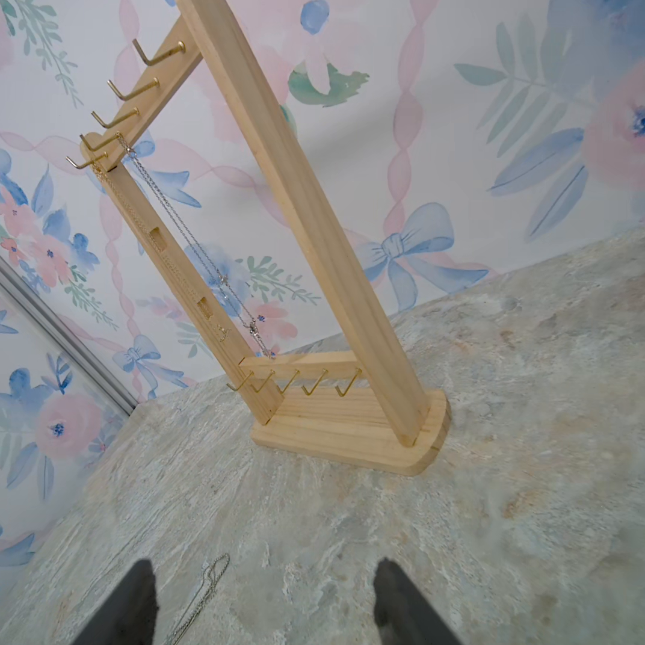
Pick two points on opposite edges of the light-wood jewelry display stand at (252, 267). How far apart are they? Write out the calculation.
Real size: about 36.0 cm
Opposite edges: (144, 72), (362, 465)
Size in the image = sqrt((362 - 144)^2 + (465 - 72)^2) = 449 px
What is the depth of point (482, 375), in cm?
39.5
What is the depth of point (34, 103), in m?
0.580
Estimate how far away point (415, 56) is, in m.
0.408
